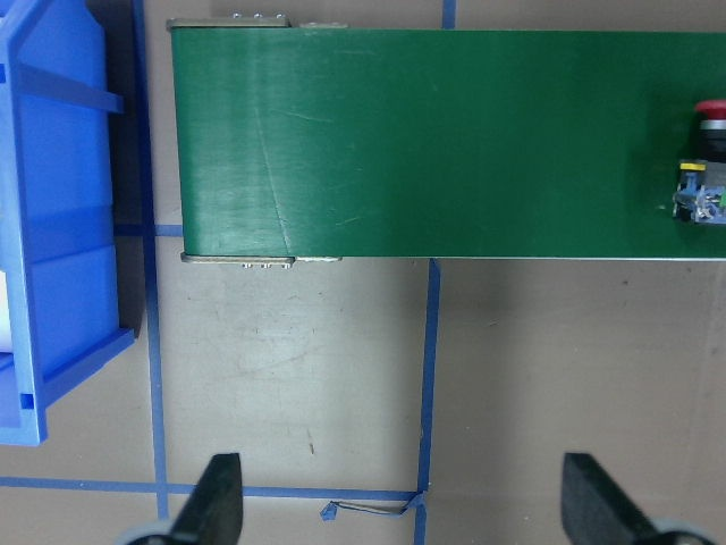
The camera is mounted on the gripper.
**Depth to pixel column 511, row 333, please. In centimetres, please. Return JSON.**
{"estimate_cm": 45.1}

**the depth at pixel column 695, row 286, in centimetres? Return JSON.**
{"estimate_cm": 44.2}

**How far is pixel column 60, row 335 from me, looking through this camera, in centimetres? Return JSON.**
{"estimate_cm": 35.7}

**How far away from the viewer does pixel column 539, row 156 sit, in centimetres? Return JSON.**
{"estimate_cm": 35.9}

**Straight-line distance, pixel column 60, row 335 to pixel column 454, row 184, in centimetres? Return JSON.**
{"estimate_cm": 28.8}

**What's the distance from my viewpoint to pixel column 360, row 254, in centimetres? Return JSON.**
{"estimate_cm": 37.1}

